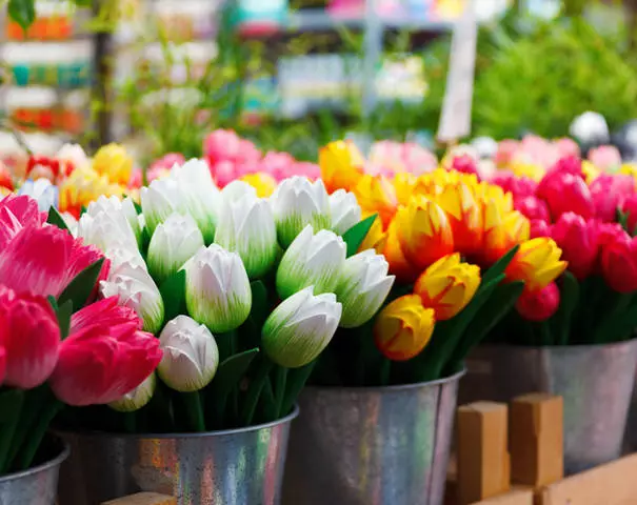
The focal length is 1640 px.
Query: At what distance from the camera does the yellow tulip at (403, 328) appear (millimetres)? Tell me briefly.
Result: Looks like 1252 mm.
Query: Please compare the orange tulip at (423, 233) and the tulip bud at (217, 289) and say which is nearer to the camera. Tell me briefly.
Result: Looks like the tulip bud.
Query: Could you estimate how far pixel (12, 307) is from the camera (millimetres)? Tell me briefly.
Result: Somewhere near 967 mm.
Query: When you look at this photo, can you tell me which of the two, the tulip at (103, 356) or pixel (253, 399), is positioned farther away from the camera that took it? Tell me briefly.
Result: The farther one is pixel (253, 399).
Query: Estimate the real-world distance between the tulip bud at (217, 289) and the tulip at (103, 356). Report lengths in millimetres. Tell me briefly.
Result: Best guess: 152 mm.
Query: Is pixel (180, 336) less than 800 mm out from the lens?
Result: No
